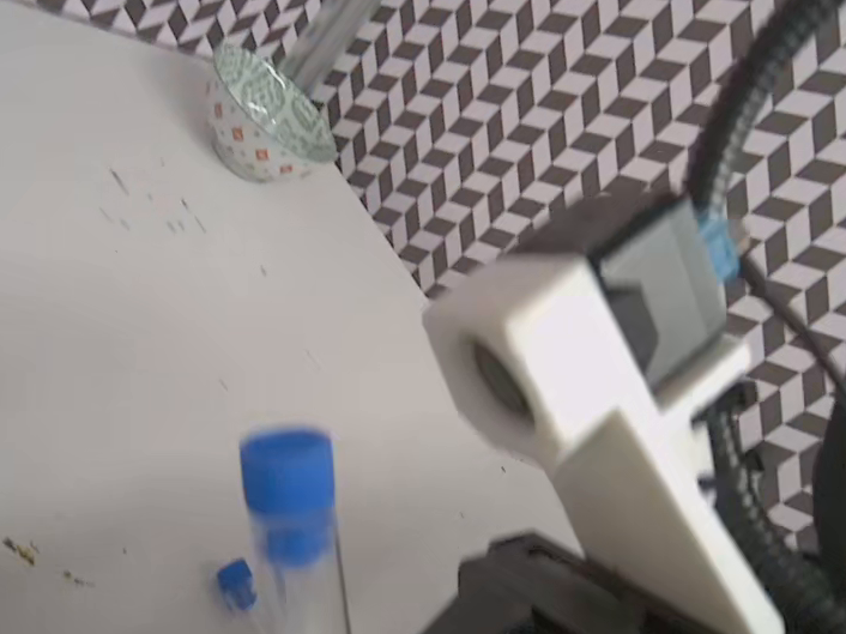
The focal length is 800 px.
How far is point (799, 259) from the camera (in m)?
0.662
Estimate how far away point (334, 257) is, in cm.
68.5
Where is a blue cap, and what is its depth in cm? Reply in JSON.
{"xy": [285, 457], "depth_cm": 14.1}
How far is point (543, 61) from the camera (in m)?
0.753
